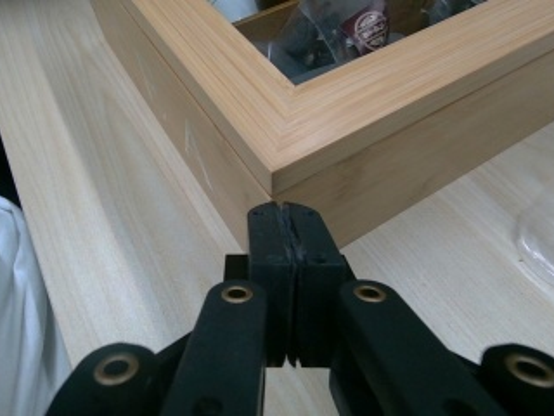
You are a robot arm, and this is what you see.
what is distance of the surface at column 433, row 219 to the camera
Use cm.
approximately 19.3 cm

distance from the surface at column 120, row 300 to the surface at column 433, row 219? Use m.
approximately 0.156 m

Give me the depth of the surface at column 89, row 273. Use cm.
approximately 17.3 cm

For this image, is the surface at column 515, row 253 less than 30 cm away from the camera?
yes

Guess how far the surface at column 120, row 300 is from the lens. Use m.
approximately 0.166 m

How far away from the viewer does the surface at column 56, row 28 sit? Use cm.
approximately 27.5 cm

